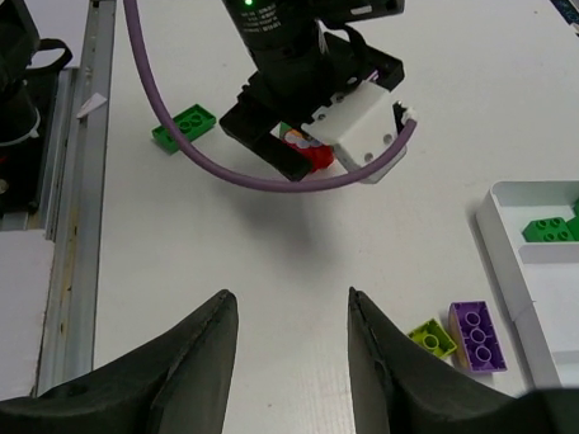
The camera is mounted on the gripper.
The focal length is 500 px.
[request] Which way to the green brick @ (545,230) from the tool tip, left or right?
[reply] right
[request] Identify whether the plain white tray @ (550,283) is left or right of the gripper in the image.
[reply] right
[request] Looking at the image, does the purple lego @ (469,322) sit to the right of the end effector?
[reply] yes
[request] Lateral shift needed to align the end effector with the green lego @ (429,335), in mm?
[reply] 104 mm right
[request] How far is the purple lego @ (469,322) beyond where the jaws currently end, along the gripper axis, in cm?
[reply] 13.7 cm
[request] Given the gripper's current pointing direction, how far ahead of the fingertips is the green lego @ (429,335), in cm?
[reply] 12.5 cm
